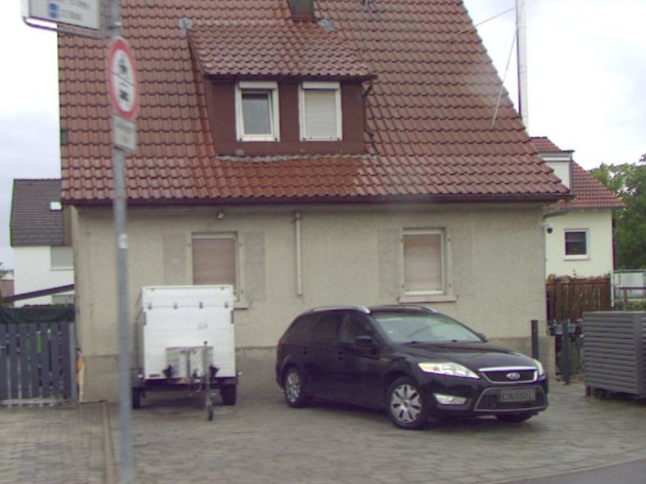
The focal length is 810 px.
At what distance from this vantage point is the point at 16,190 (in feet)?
156

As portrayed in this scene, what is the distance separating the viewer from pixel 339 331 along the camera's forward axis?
11718 millimetres

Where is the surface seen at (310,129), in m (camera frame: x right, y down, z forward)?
(-0.27, -2.11, 16.27)

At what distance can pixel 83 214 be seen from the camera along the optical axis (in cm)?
1411

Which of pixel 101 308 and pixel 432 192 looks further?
pixel 432 192

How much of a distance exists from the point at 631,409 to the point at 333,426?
4.27 metres

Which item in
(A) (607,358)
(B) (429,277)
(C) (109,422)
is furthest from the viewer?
(B) (429,277)

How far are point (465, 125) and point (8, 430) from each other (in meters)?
11.4

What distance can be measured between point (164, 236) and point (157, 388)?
10.2ft

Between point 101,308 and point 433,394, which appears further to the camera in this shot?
point 101,308

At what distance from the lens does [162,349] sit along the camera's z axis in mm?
11459

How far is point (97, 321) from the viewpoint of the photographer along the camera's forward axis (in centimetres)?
1405

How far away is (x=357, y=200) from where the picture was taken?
15210mm

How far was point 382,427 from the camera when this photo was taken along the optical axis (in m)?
9.84

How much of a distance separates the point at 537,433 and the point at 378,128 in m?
8.61

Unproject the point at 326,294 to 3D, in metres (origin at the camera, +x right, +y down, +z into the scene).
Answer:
(0.03, 0.94, 15.40)

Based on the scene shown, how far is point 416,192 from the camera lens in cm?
1558

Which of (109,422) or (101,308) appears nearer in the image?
(109,422)

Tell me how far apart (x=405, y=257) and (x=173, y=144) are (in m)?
4.84

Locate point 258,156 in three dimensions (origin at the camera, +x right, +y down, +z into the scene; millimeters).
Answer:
(-1229, -1564, 15644)

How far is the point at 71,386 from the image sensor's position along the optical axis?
46.1ft

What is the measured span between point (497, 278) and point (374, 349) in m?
6.50

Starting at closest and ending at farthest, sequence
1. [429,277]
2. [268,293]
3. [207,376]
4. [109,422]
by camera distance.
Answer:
[109,422] → [207,376] → [268,293] → [429,277]
